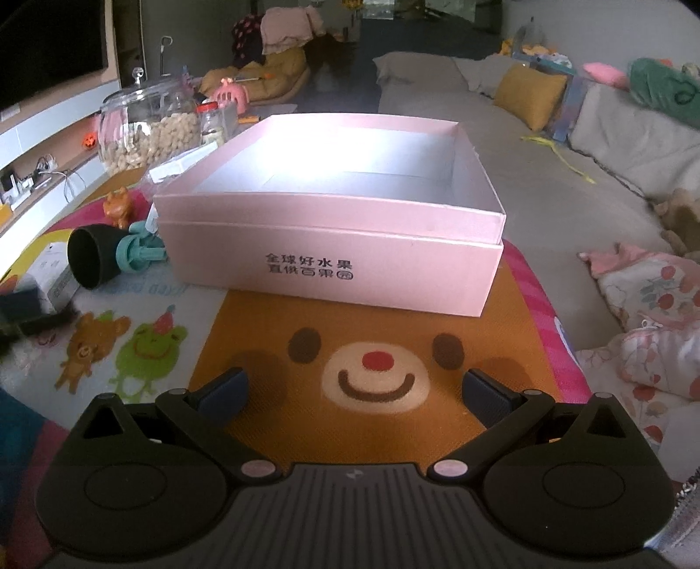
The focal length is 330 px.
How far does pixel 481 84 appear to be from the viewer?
1520mm

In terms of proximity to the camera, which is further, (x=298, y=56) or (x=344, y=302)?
(x=298, y=56)

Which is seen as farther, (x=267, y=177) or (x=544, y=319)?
(x=267, y=177)

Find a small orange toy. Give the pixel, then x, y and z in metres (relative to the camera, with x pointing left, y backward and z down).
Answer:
[117,206], at (0.227, -0.243, -0.086)

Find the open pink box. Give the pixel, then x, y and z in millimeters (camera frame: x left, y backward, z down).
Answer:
[333, 258], at (12, -171, -20)

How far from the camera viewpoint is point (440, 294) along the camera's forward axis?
0.18 meters

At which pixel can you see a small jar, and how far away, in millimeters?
[212,123], 738 millimeters

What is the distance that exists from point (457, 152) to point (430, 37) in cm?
202.8

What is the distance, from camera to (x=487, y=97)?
1.40m

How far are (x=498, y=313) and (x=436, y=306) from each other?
42 millimetres

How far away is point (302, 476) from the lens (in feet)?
0.18

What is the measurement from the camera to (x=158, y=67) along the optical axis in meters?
2.25

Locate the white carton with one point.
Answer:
(53,272)

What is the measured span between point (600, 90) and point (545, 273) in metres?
0.93

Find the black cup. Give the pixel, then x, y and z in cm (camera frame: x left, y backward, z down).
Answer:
(90, 256), at (20.4, -18.9, -3.1)

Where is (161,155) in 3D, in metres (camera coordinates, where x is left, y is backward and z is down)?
(0.424, -0.575, -0.307)

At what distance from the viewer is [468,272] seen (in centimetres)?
16.3

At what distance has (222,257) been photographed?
0.18 meters

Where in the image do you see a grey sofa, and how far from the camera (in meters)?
[613,145], 0.668 meters

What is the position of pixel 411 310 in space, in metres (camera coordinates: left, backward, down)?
(-0.032, -0.189, 0.008)

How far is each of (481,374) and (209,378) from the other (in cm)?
12.9

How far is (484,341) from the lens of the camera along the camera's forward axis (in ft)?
0.56

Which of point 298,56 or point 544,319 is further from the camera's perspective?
point 298,56
